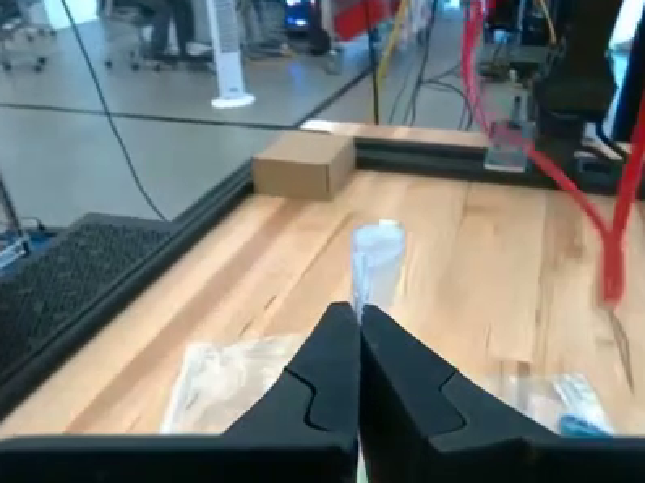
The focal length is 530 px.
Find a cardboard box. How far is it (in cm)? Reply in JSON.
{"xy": [303, 169], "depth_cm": 65.6}
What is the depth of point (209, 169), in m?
2.68
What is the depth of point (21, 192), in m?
2.60
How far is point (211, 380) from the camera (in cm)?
41.5
